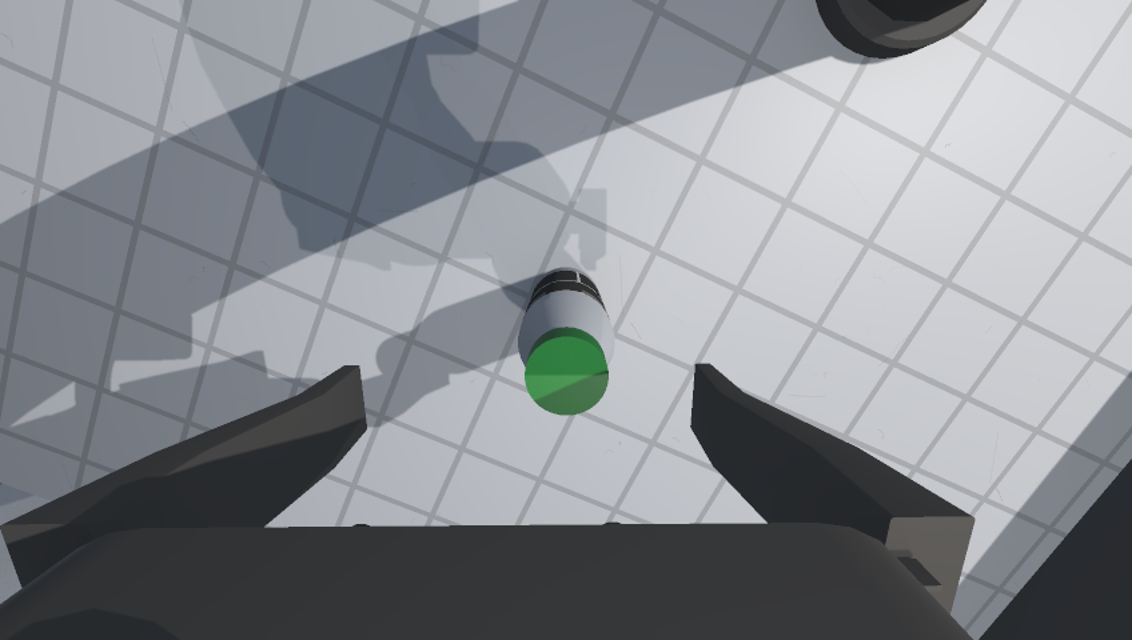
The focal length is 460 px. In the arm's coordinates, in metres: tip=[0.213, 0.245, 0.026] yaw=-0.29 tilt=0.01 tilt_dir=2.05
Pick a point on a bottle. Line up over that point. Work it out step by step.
Bottle: pixel (566, 351)
Going straight down, the gripper lands at: (533, 373)
Offset right in the picture ≈ 0.011 m
Offset up in the picture ≈ 0.009 m
Picture right, in the arm's axes = (cos(yaw), sin(yaw)) = (cos(-0.29), sin(-0.29)) = (0.958, -0.286)
Picture up, in the arm's axes = (-sin(yaw), cos(yaw)) = (0.286, 0.958)
Move = offset right × picture right + offset up × picture up = 0.011 × (0.958, -0.286) + 0.009 × (0.286, 0.958) = (0.013, 0.005) m
New position = tip + move = (0.213, 0.245) + (0.013, 0.005) = (0.226, 0.250) m
Distance to move = √(0.013² + 0.005²) = 0.014 m
Already lined up (within 0.02 m)? 0.014 < 0.02, so yes
